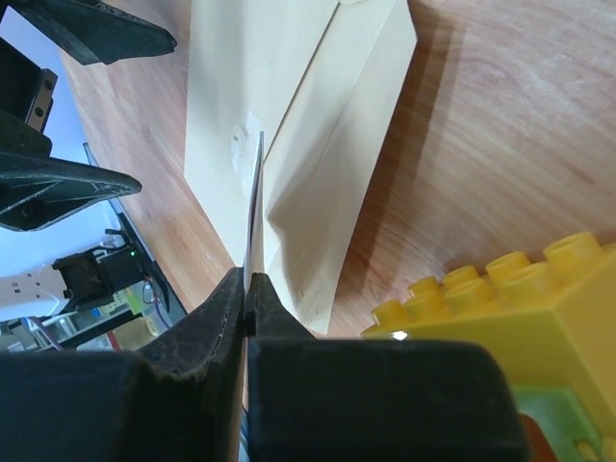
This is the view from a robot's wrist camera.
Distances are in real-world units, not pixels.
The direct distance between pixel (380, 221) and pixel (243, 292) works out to 0.06 m.
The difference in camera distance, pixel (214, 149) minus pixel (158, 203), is -0.20 m.
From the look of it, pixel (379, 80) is 0.12 m from the camera.
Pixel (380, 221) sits 0.15 m from the camera.
